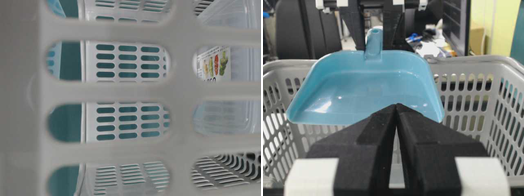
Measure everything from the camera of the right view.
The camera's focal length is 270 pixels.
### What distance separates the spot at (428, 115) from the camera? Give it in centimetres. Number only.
24.1

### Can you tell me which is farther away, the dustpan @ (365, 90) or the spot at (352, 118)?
dustpan @ (365, 90)

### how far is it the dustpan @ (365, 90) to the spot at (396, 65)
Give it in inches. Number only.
2.2

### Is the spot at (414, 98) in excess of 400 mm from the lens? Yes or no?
no

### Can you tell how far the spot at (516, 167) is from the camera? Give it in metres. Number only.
0.412

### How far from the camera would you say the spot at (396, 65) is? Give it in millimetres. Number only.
317

